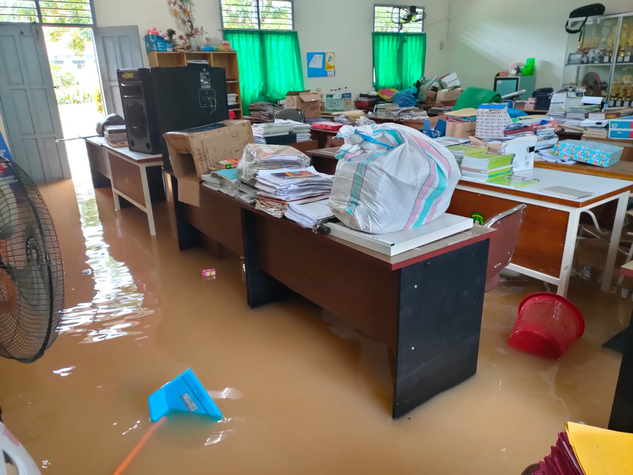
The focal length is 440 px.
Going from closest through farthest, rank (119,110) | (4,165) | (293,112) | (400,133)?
(4,165) < (400,133) < (293,112) < (119,110)

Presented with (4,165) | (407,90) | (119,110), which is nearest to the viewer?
(4,165)

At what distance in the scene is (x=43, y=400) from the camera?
180 cm

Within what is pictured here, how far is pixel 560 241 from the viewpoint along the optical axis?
212 cm

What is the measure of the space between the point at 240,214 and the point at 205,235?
103 cm

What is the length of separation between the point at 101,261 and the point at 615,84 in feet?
21.6

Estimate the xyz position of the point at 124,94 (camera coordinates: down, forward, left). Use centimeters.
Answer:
(-116, 358, 155)

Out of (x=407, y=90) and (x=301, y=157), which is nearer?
(x=301, y=157)

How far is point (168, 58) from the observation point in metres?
6.06

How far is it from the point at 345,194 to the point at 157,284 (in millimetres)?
1742

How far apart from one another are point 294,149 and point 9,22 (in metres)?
4.92

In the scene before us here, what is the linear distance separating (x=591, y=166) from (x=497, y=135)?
576mm

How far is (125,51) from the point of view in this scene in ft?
19.1

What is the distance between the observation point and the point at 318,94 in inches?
227

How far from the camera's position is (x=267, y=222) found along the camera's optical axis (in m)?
2.27

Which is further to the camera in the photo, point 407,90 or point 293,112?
point 407,90

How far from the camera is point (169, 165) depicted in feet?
10.2

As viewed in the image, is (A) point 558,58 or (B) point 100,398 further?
(A) point 558,58

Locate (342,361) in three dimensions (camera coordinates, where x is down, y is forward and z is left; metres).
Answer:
(0.56, 2.02, -0.12)

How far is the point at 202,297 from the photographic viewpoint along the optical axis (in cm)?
264

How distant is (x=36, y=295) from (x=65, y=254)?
8.38 feet

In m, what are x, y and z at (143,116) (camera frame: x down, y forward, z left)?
(-0.96, 3.53, 1.37)

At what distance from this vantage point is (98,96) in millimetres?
7371
